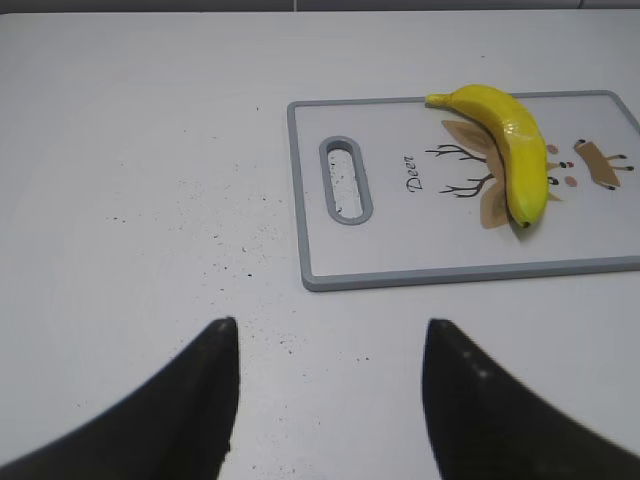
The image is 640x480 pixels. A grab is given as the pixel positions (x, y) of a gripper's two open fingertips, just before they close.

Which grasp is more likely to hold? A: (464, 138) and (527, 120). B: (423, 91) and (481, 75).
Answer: A

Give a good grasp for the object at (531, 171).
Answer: [[470, 157], [546, 138]]

